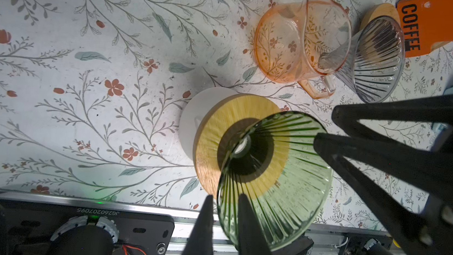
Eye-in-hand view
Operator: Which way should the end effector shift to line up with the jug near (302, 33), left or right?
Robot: right
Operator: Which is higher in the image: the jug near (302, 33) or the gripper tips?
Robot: the jug near (302, 33)
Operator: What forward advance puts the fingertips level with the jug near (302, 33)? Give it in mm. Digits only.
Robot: 134
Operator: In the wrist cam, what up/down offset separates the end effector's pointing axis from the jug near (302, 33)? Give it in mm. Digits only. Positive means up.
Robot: 60
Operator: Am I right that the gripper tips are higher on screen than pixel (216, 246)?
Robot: yes
